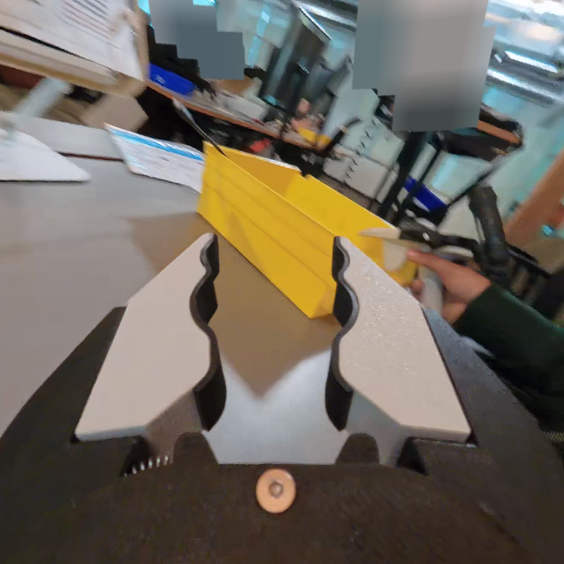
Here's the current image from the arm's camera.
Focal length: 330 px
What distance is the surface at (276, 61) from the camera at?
46.8 in

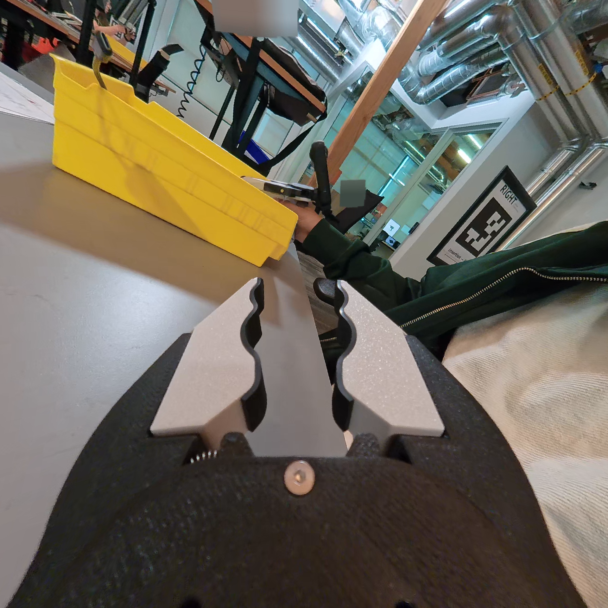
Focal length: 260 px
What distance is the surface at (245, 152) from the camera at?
102.1 in

